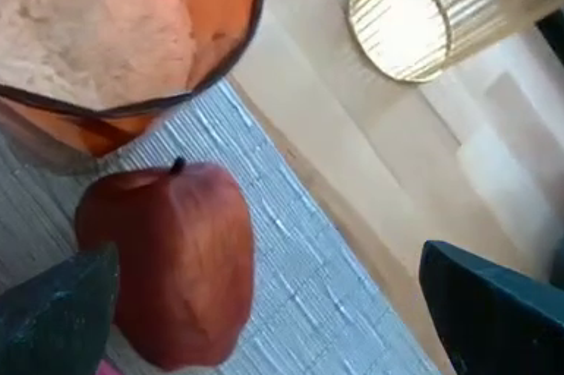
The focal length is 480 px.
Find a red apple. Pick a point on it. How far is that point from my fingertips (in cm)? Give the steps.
Where the fingertips would meet: pixel (282, 268), depth ≈ 10.9 cm
Red apple: pixel (169, 211), depth ≈ 15.5 cm
Forward = object depth - fingertip depth = 15.5 - 10.9 = 4.6 cm
Right of the fingertips ≈ -3.2 cm
Down from the fingertips ≈ -1.1 cm
Total distance = sqrt(forward^2 + right^2 + down^2) = sqrt(4.6^2 + (-3.2)^2 + (-1.1)^2) = 5.7 cm
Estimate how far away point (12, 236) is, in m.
0.193
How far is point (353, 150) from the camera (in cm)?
26.1
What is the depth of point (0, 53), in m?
0.132
